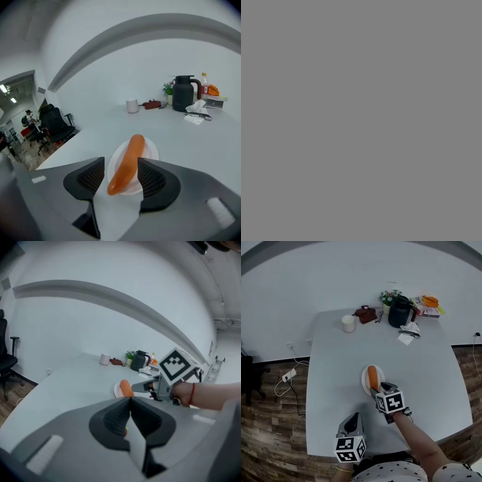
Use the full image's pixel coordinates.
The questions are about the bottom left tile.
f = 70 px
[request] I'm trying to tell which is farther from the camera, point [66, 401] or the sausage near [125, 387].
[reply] I'd go with the sausage near [125, 387].
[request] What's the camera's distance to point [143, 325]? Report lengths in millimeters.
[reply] The camera is 822mm from point [143, 325].
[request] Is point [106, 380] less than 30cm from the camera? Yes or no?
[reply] No
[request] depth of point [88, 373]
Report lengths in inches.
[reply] Its depth is about 15.6in.
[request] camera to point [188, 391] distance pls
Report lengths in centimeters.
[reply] I'd estimate 10.5cm.
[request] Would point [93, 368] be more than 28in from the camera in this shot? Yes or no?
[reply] No
